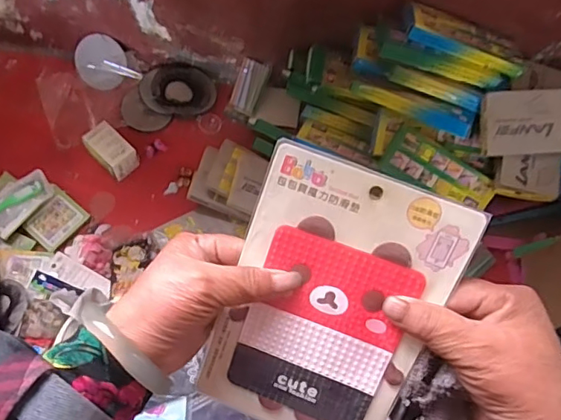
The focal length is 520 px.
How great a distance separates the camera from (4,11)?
36.19 inches

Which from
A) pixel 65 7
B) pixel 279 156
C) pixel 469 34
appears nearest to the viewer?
pixel 279 156

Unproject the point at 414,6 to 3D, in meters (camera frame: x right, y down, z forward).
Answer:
(0.182, -0.277, 0.794)

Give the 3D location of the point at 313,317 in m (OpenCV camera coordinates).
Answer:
(0.020, 0.068, 0.319)

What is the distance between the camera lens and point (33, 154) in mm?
900

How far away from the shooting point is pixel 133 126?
95.0 centimetres

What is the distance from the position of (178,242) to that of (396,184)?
0.132 m

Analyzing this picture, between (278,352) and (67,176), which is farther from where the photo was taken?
(67,176)

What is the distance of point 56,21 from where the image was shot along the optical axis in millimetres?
917

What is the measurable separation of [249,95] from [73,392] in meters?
0.777

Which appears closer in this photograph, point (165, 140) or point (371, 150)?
point (371, 150)

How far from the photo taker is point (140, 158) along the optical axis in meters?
0.918

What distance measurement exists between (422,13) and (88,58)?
560 mm

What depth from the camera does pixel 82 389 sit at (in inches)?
10.58

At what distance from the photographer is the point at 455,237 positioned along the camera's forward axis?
0.982 ft

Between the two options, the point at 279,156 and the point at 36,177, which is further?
the point at 36,177

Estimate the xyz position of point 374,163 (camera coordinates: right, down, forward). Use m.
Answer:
(0.141, -0.067, 0.837)

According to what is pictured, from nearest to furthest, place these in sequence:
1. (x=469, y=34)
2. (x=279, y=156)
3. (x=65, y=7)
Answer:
(x=279, y=156) → (x=469, y=34) → (x=65, y=7)

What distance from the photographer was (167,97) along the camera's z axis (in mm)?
952

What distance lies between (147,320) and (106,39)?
0.778m

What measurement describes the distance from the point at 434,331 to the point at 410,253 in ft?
0.153

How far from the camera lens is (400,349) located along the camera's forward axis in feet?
1.032

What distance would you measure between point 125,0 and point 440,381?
795 millimetres
